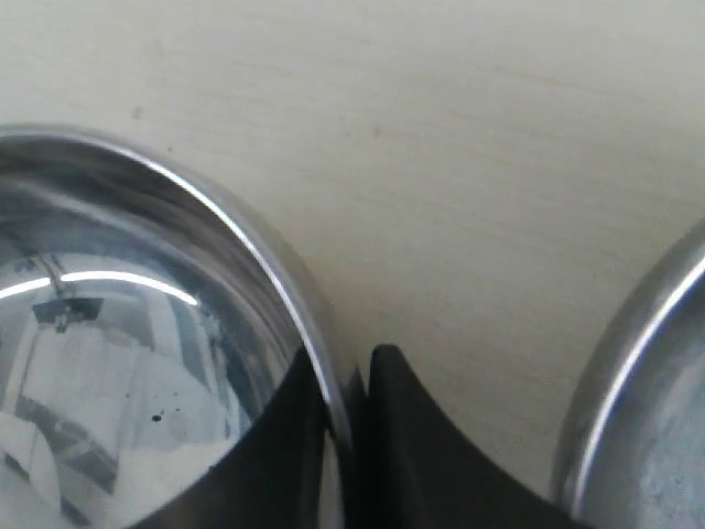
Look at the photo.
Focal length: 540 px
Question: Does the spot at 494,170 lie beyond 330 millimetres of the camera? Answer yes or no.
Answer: No.

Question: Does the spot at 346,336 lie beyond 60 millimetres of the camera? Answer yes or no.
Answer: Yes.

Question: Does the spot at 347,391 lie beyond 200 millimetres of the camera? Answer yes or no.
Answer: No.

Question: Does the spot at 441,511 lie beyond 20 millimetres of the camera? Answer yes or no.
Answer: Yes.

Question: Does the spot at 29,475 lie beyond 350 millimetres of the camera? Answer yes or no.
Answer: No.

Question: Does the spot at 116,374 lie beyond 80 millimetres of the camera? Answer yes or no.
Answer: Yes.

